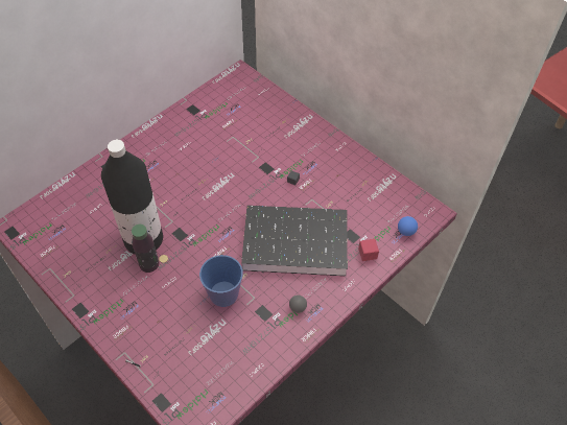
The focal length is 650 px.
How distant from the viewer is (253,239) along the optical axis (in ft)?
4.590

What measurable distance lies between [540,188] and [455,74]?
1.195m

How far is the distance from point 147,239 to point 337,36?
2.159ft

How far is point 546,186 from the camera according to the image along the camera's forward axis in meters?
2.387

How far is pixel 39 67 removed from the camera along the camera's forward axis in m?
1.286

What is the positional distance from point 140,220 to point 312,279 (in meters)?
0.378

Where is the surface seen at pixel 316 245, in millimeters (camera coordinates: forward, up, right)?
(1392, -71, 70)

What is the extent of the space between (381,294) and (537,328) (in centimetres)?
48.0

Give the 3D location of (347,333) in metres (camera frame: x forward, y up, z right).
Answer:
(2.045, -0.377, 0.197)

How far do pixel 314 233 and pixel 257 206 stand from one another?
5.65 inches

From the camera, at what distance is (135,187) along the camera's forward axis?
48.16 inches

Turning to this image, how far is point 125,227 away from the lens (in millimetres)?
1321

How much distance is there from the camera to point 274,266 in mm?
1372

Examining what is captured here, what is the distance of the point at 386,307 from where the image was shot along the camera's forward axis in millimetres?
2100

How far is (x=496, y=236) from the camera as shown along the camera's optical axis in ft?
7.419

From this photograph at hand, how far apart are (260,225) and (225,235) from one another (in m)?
0.085

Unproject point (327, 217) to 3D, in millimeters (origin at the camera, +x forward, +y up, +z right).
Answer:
(1435, -12, 95)

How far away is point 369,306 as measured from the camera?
2101mm
